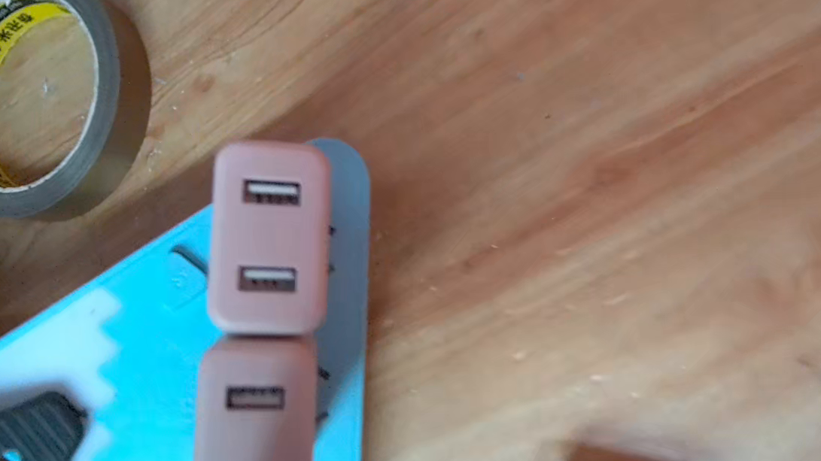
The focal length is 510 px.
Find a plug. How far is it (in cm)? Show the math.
Position in the image: (273, 180)
Endpoints: (211, 235), (329, 242)
Size in pixels = √((329 - 211)² + (242 - 235)²) = 118 px
True size ≈ 2.6 cm
Depth = focal length × true size / size in pixels = 510 × 2.6 / 118 = 11.2 cm
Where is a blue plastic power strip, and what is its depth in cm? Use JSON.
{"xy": [118, 346], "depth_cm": 14.7}
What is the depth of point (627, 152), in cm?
17.0
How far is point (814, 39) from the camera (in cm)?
16.1
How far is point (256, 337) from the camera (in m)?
0.116
